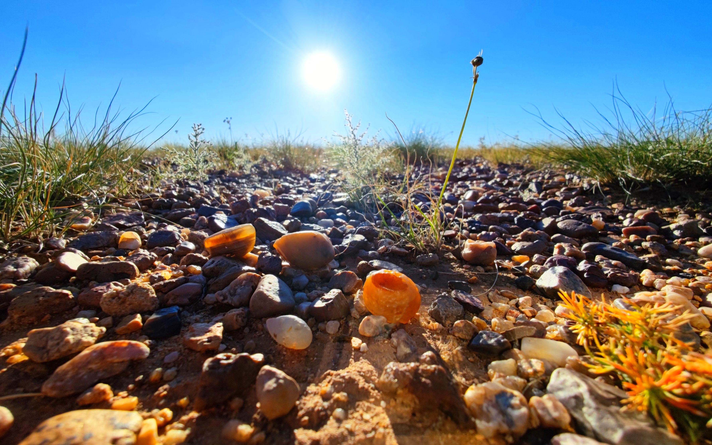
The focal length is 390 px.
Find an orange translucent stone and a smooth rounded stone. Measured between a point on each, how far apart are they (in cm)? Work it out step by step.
Orange translucent stone: pixel (305, 249), depth ≈ 31.6 cm
Smooth rounded stone: pixel (93, 366), depth ≈ 20.3 cm
Difference across the image ≈ 10.9 cm
Depth difference = 31.6 − 20.3 = 11.3 cm
Total distance = √(difference across the image² + depth difference²) = √(10.9² + 11.3²) = 15.7 cm
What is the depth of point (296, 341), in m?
0.227
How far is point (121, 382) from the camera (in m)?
0.204
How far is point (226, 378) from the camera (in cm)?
19.6
